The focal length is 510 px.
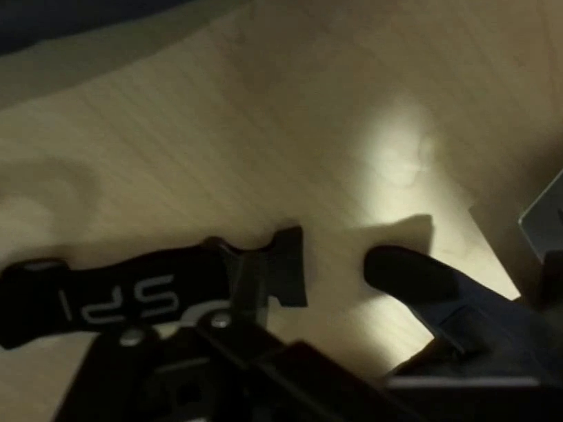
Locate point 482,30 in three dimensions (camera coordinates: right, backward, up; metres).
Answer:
(0.073, -0.181, 0.065)

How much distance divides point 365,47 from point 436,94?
0.033m

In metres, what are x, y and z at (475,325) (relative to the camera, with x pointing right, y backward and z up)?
(0.081, -0.206, -0.048)

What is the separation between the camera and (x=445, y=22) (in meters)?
0.178

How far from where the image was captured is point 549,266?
0.150 m

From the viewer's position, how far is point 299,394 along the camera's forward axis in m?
0.084

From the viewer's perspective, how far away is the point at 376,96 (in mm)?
186

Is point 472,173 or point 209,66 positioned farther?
point 472,173

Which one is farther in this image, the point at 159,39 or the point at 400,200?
the point at 400,200

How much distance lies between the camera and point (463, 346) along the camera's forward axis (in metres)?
0.214

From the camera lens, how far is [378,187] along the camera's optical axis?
0.660ft

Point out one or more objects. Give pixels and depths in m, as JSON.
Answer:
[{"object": "buckle", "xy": [143, 293], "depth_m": 0.192}]

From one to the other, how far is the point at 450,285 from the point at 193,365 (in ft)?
0.420

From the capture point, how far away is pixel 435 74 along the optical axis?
0.185 metres

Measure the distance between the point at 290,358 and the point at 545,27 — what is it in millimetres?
162

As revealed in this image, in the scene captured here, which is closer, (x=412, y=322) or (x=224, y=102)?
(x=224, y=102)

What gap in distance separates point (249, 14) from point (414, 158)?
0.270 ft

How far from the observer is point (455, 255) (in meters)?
0.219
